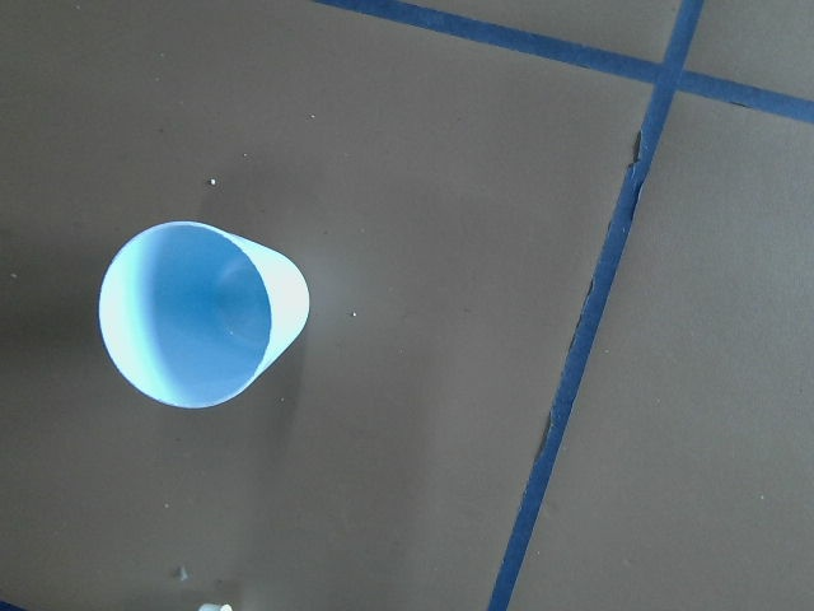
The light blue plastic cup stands 7.8cm high.
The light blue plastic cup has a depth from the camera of 30.0cm.
